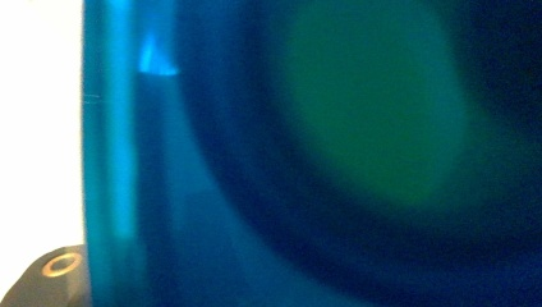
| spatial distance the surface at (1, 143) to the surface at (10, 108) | 0.028 meters |
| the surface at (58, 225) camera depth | 0.189 meters |
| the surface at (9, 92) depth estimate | 0.212 meters |
